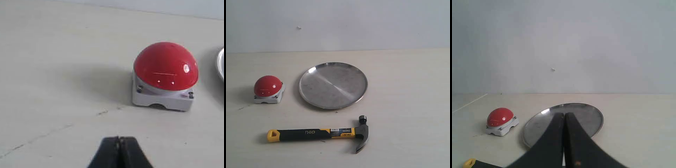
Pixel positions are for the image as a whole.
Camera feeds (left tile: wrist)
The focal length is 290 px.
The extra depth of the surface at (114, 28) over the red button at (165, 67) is 21.5 cm.
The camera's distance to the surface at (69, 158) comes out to 32.4 cm.
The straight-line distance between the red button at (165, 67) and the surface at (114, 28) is 24.3 cm.
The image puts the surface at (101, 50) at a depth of 52.0 cm.
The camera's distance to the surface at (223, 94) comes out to 44.5 cm.
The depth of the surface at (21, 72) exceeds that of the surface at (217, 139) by 8.0 cm.
